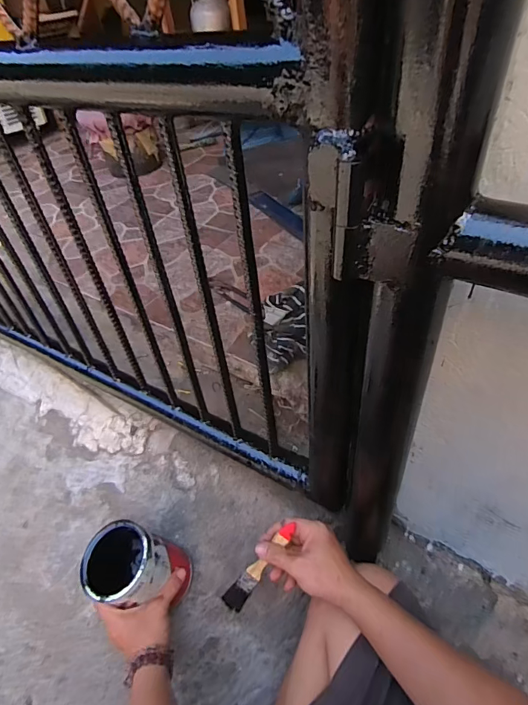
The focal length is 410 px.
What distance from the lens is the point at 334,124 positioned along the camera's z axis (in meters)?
0.229

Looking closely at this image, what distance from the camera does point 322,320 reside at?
33.0 centimetres

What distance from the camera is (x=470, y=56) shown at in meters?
0.188

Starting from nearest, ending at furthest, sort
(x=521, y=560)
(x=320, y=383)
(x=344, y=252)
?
(x=344, y=252) → (x=320, y=383) → (x=521, y=560)

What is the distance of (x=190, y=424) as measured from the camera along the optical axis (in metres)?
0.611

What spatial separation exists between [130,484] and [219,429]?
0.887 ft

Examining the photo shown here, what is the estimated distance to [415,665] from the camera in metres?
0.390

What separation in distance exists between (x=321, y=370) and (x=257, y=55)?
9.37 inches

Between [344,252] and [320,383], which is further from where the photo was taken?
[320,383]

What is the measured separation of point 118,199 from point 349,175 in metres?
1.438

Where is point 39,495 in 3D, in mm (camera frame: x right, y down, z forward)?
(-438, 279, 799)

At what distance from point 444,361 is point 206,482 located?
1.555ft

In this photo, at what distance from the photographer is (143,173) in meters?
1.635

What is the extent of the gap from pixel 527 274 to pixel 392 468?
10.31 inches

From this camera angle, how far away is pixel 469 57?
0.189 metres

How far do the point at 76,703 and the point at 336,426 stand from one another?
59.4 centimetres

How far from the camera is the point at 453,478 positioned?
50.9 centimetres

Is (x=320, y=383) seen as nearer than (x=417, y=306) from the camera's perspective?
No

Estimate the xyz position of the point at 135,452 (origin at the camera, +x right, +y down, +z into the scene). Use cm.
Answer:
(-24.3, 18.9, 77.4)

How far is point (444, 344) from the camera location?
1.289 ft

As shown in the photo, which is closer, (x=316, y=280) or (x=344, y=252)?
(x=344, y=252)

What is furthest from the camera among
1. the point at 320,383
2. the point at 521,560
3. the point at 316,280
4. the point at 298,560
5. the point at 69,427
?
the point at 69,427

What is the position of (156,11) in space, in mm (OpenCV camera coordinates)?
(-69, -218, 262)
